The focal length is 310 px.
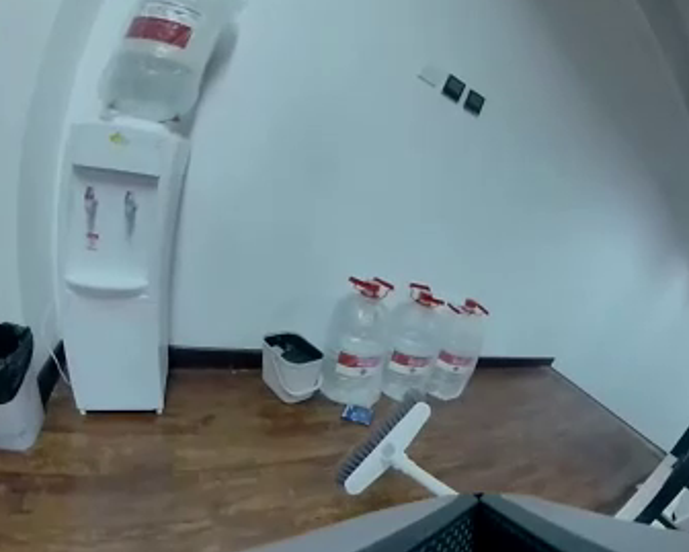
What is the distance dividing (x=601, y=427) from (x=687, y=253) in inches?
126.08

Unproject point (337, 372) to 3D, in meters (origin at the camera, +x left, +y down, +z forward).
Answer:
(0.042, 0.380, 1.248)

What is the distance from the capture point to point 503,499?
0.076 metres

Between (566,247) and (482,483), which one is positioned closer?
(482,483)

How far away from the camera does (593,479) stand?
3.018 feet

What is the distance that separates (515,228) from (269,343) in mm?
1376

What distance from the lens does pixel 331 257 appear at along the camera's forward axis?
1.362 meters

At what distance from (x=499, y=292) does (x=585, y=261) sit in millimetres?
878

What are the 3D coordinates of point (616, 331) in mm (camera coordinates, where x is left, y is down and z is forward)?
(-2764, 471, 2345)

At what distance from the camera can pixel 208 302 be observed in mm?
1278

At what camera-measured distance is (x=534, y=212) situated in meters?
1.563

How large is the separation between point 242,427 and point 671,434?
547.6 centimetres

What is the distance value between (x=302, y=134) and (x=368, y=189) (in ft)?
1.070

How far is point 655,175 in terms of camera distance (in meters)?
1.735

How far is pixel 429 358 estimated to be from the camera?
4.471 ft

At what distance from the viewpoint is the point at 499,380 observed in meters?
1.745

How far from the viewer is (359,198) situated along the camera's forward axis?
4.305 ft

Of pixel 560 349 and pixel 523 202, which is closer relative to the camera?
pixel 523 202

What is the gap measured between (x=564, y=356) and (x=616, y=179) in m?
1.566

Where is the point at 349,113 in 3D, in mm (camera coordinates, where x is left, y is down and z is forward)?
(11, -608, 1193)

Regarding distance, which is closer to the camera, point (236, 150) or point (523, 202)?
point (236, 150)

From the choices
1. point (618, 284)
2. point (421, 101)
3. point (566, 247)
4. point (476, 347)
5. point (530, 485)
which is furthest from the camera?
point (618, 284)

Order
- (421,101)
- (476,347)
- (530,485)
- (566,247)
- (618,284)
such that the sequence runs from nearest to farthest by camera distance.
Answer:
(530,485) → (421,101) → (476,347) → (566,247) → (618,284)
